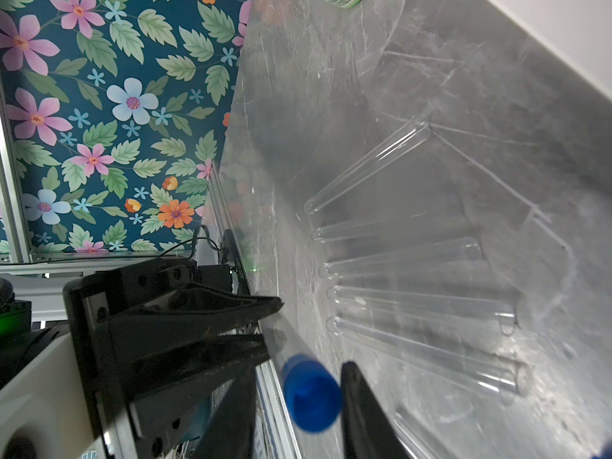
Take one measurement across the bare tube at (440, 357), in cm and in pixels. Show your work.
Actual span ≈ 13.5 cm
Edges: (335, 315), (519, 390)
Span in the image = √((519 − 335)² + (390 − 315)²) = 199 px
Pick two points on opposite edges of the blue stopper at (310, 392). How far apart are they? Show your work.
Actual span ≈ 1.6 cm
Edges: (285, 401), (337, 383)
Span in the image = √((337 − 285)² + (401 − 383)²) = 55 px
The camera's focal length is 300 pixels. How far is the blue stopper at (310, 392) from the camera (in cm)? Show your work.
Depth = focal length × actual span ÷ span in the image = 300 × 1.6 ÷ 55 = 8.7 cm
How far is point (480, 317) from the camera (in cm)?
15.7
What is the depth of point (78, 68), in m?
0.544
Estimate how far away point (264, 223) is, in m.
0.412
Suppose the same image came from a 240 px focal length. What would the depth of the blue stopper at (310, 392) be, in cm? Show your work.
Depth = focal length × actual span ÷ span in the image = 240 × 1.6 ÷ 55 = 7.0 cm
